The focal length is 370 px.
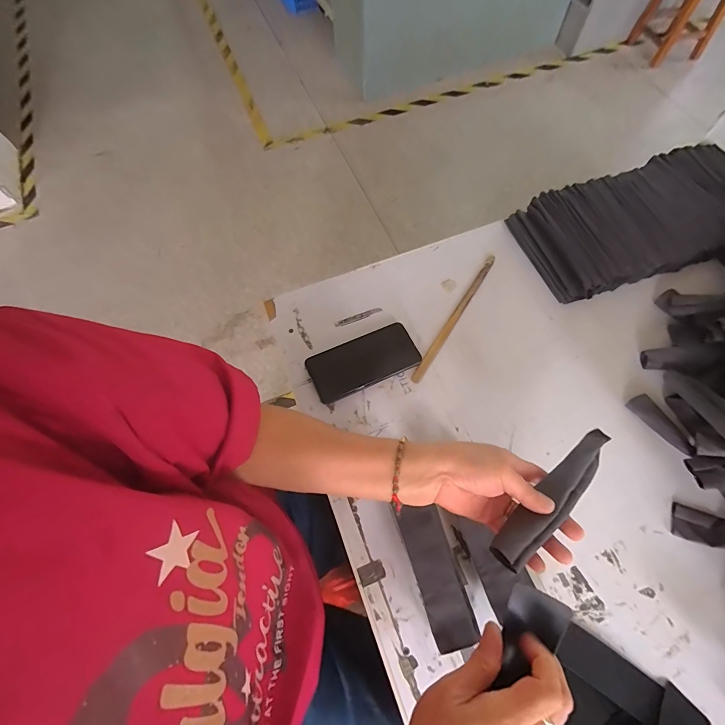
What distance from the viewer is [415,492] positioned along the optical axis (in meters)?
0.35

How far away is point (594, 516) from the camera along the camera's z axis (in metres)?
0.48

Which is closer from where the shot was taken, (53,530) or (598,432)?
(53,530)

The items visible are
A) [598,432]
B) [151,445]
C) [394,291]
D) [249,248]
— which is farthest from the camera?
[249,248]

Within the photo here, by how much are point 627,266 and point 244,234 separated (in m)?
1.64

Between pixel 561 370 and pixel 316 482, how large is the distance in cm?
41.3

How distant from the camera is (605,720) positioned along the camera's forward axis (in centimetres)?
38.8

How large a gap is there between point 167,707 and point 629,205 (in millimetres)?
797

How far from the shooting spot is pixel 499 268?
2.064 ft

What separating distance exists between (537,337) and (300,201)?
61.34 inches

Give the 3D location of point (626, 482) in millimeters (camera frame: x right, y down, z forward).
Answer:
(355, 161, 495)

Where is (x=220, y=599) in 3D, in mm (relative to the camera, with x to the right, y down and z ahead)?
(-99, 165, 256)

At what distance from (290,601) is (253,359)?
1157 mm

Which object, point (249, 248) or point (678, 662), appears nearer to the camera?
point (678, 662)

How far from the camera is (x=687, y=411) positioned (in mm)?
508

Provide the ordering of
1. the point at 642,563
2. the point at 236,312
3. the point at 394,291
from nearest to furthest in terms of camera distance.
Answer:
the point at 642,563 < the point at 394,291 < the point at 236,312

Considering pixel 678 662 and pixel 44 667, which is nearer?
pixel 44 667

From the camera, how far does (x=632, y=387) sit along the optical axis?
54.1cm

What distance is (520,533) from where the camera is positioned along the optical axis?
1.117 ft

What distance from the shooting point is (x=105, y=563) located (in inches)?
8.05

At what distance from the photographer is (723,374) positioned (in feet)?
1.64

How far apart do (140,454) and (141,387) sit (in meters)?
0.05

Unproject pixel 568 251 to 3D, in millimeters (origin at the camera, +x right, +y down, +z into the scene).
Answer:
(337, -182, 602)
